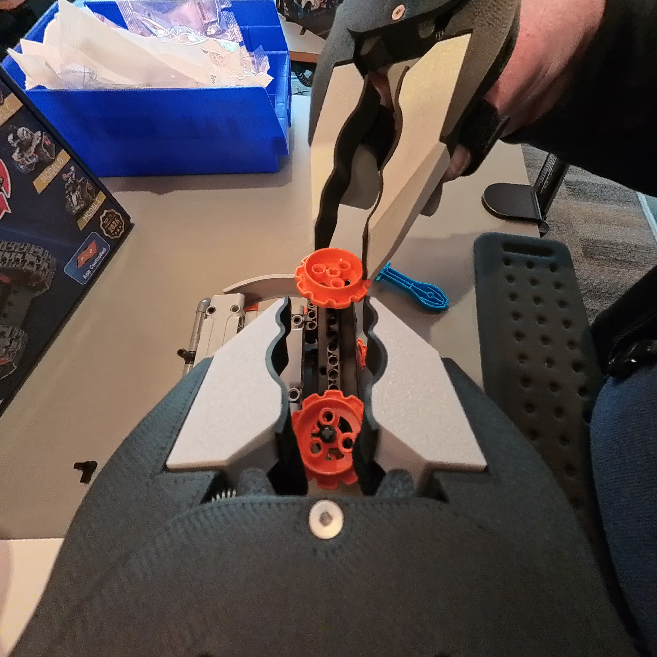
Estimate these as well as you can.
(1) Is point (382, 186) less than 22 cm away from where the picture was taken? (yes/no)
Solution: yes
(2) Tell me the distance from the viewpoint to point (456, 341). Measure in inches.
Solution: about 10.8 in
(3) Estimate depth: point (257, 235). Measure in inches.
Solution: about 13.0 in
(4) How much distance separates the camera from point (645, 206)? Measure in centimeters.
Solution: about 172.5 cm
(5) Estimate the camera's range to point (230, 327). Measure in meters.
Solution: about 0.175 m
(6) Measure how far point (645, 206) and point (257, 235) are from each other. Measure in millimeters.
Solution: about 2578 mm
